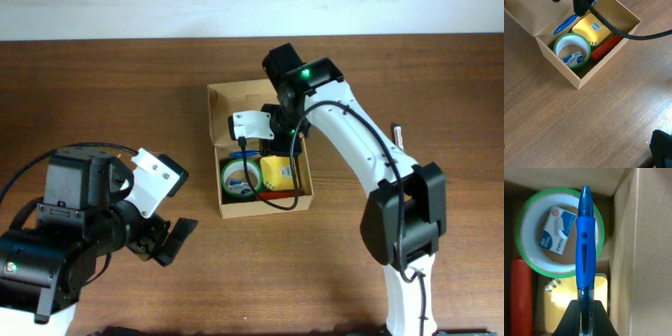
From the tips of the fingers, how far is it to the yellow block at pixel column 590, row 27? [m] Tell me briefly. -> Around 0.364 metres, I'd say.
